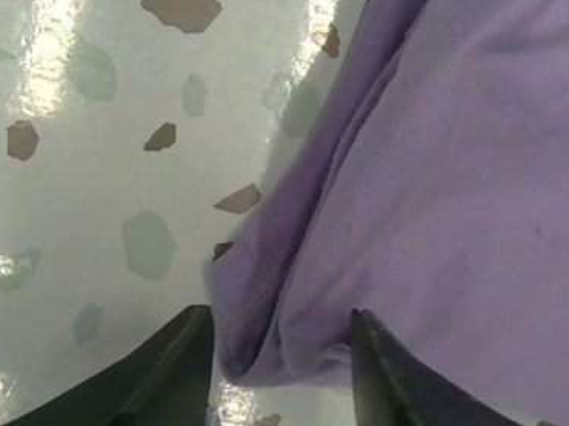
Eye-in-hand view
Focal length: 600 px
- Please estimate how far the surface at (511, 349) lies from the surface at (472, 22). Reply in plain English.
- Close to 10.1 centimeters.
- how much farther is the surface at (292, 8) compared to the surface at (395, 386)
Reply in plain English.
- by 8.2 centimeters
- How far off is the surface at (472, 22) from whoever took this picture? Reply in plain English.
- About 15.9 centimeters.
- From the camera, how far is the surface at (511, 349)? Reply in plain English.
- 18.7 centimeters from the camera.
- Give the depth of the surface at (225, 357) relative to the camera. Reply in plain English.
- 17.6 centimeters, roughly.
